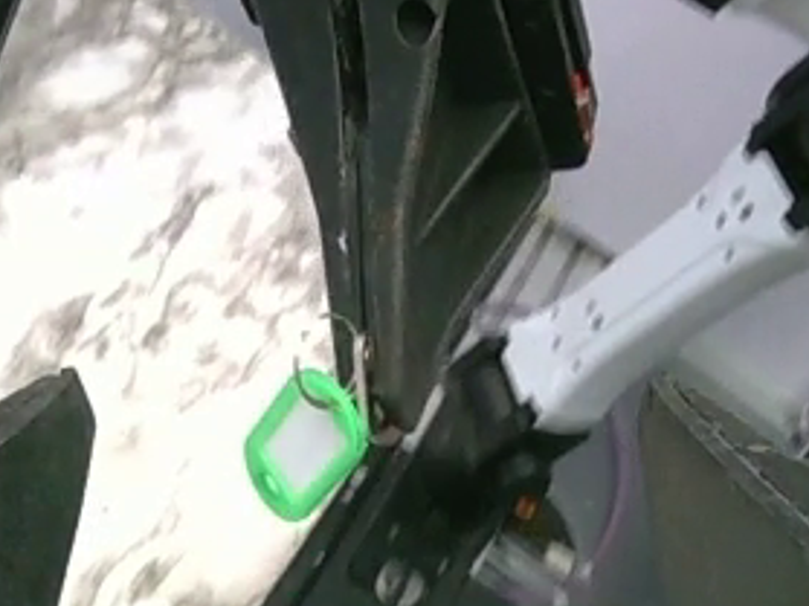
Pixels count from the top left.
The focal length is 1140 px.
The width across the key works out to 2.2 cm.
